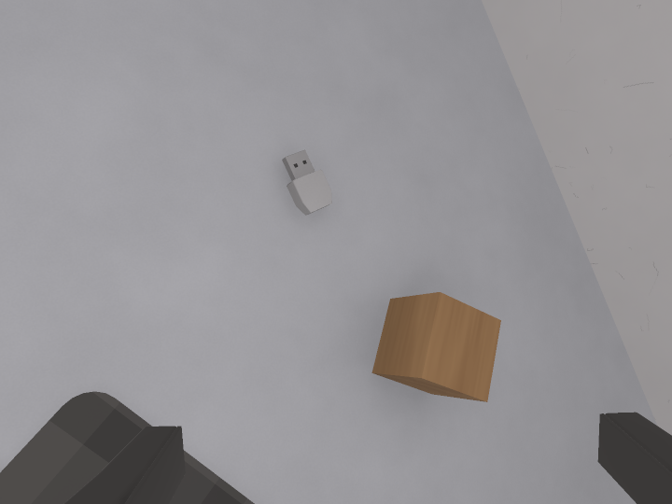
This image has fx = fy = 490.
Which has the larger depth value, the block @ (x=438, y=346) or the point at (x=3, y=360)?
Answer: the block @ (x=438, y=346)
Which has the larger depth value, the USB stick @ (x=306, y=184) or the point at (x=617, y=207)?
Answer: the point at (x=617, y=207)
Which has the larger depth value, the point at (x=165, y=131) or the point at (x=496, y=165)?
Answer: the point at (x=496, y=165)
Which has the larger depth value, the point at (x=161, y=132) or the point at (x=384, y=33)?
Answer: the point at (x=384, y=33)
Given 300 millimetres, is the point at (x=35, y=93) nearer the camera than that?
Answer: yep
